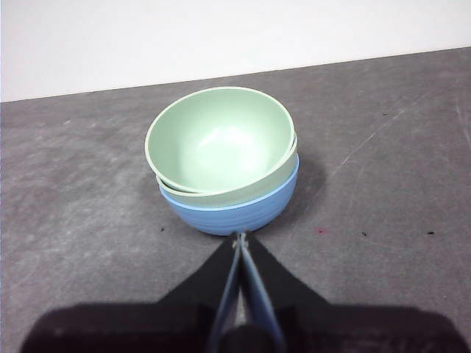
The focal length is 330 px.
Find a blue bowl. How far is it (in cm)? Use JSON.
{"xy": [247, 216], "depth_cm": 27.7}
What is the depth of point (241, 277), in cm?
11.9
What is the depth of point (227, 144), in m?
0.36
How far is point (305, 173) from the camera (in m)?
0.39
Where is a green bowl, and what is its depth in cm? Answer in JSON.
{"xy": [219, 139], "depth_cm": 36.1}
